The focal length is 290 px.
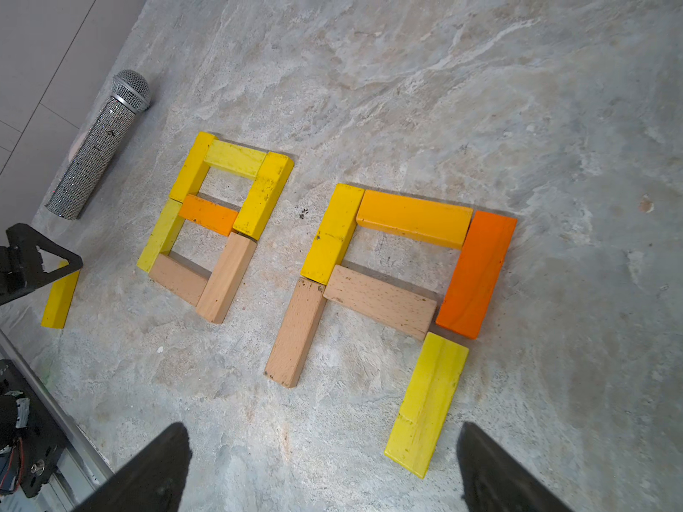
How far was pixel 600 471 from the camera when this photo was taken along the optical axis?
7.30 inches

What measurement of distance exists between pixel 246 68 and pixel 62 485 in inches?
21.29

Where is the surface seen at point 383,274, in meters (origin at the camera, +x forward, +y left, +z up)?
(0.261, -0.037, -0.016)

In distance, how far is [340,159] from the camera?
31.4 cm

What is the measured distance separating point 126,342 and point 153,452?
0.338 meters

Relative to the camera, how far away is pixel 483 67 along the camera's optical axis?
294mm

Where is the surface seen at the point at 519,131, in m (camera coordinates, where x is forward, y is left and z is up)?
(0.265, -0.151, 0.098)

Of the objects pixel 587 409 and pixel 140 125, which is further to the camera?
pixel 140 125

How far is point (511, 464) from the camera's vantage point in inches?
2.94

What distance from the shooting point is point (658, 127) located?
0.235 meters

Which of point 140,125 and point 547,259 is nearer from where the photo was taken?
point 547,259

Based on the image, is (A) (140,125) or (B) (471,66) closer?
(B) (471,66)

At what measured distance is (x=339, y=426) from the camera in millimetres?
234

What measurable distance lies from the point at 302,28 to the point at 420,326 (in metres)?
0.390

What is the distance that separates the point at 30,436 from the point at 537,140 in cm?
62.8

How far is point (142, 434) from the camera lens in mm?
285

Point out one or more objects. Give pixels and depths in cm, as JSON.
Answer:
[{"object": "finished eight", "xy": [209, 214], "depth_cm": 32.7}, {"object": "yellow bar", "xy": [425, 403], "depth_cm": 21.0}]

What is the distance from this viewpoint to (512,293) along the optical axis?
0.229m
